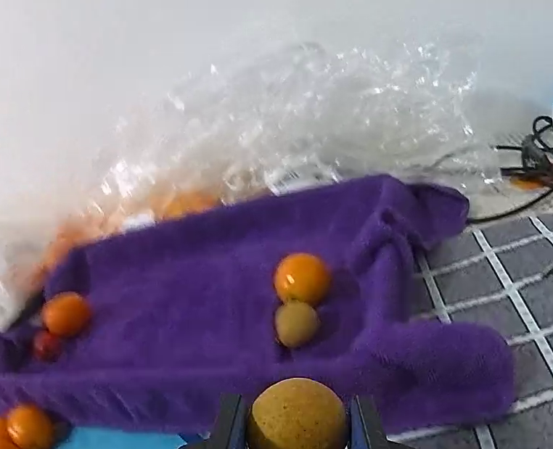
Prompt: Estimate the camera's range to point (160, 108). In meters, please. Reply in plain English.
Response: Estimated at 0.449 m.

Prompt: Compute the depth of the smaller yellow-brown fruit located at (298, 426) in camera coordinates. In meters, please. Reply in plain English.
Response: It's about 0.098 m away.

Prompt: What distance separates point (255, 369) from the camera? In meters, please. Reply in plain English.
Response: It's about 0.186 m away.

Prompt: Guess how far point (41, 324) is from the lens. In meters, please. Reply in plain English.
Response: 0.347 m.

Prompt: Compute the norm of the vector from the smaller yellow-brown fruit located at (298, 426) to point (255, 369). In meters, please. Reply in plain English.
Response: Estimated: 0.090 m.

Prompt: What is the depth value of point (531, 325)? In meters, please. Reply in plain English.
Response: Roughly 0.194 m.

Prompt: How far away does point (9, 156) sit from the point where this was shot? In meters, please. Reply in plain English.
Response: 0.569 m.

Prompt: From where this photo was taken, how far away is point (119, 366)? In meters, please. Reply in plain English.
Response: Close to 0.277 m.

